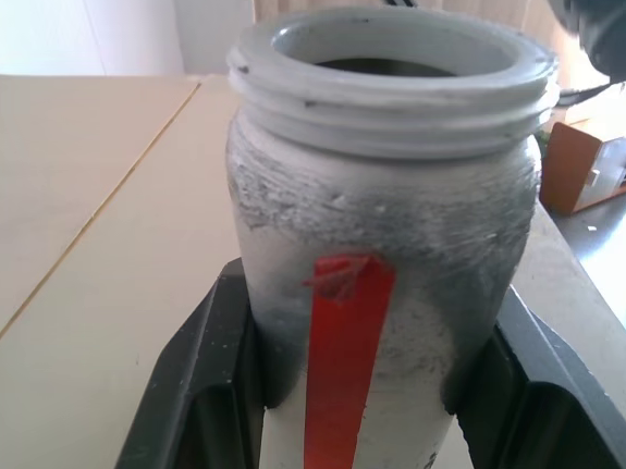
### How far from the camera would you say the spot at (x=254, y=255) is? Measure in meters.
Approximately 0.061 meters.

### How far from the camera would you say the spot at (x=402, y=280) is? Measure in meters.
Approximately 0.055 meters.

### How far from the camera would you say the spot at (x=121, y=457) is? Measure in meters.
Approximately 0.057 meters.

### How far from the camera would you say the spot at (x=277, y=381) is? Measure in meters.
Approximately 0.072 meters.

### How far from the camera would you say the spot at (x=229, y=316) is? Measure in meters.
Approximately 0.068 meters.

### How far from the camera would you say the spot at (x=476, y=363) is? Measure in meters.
Approximately 0.069 meters.

